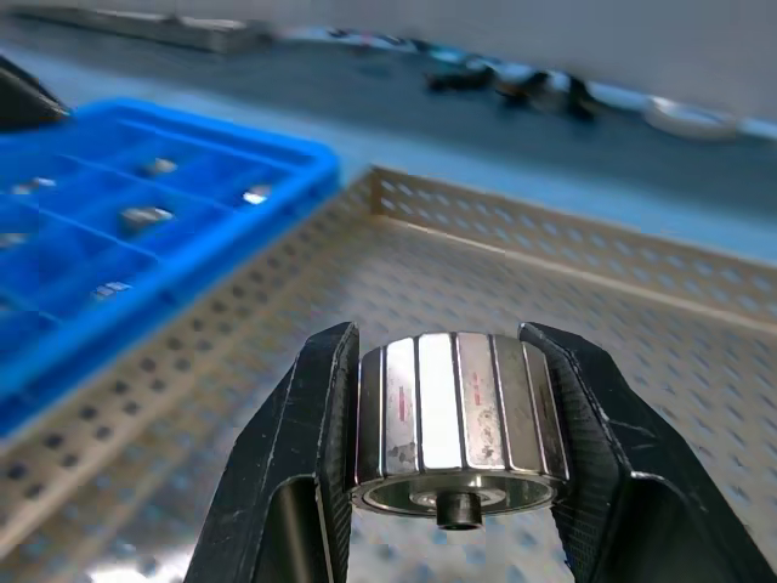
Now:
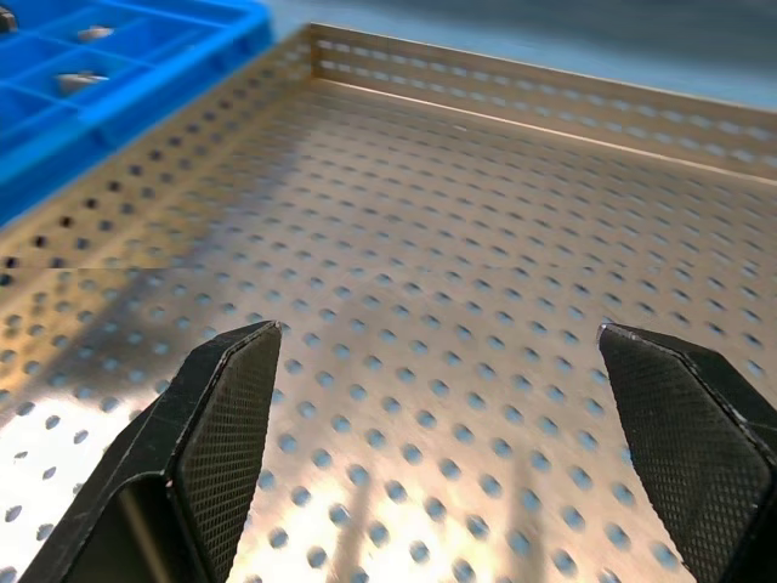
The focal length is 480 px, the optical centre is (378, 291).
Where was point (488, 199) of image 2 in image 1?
hidden
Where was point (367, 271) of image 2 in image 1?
hidden
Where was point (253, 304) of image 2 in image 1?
hidden
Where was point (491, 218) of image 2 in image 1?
hidden
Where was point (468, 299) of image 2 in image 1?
hidden
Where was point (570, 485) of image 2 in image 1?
out of view
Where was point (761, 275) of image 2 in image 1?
out of view
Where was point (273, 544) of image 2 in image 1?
out of view
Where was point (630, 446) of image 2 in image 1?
on the gripper
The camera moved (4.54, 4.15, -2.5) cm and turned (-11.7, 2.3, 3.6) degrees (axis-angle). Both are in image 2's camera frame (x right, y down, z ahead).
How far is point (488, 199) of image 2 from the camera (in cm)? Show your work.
Match in image 1: hidden, so can't triangulate
Depth by eye ≈ 26.8 cm
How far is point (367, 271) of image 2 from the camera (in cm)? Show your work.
Match in image 1: hidden, so can't triangulate
Depth by eye ≈ 23.7 cm
